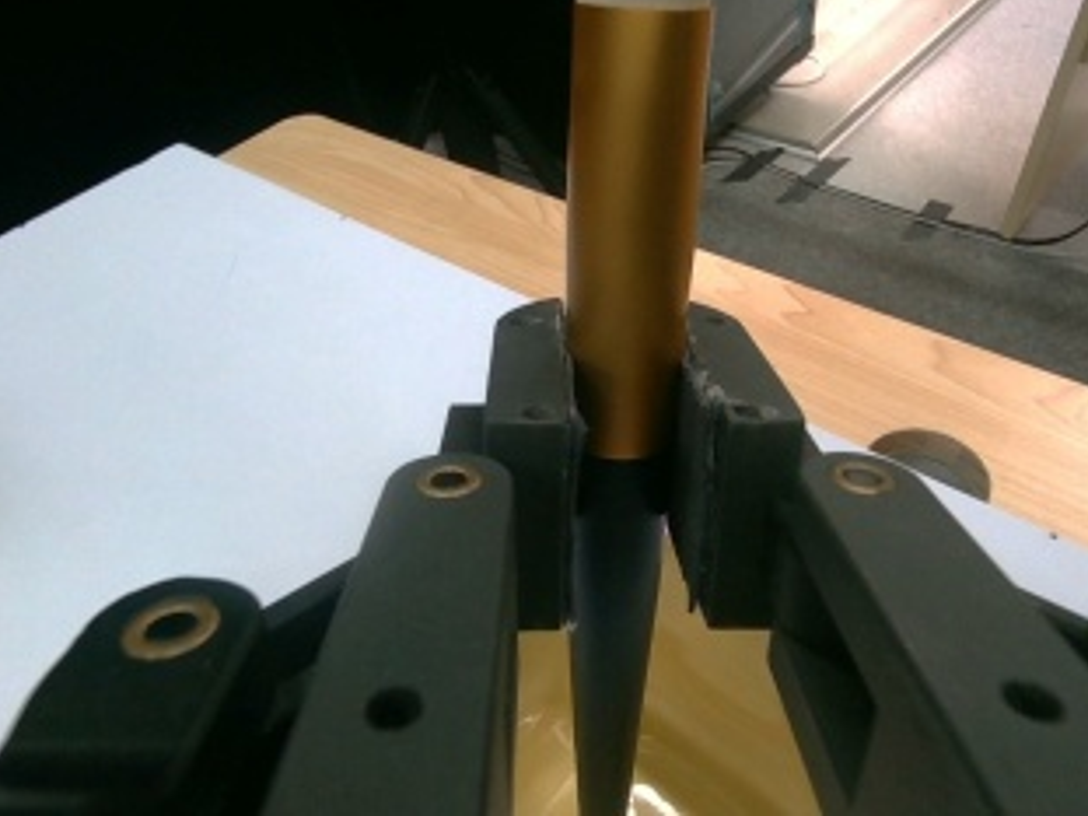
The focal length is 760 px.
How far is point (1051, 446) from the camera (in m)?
0.32
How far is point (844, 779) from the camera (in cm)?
6.7
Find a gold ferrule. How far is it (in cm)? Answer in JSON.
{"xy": [638, 54], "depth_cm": 8.0}
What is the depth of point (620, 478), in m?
0.10
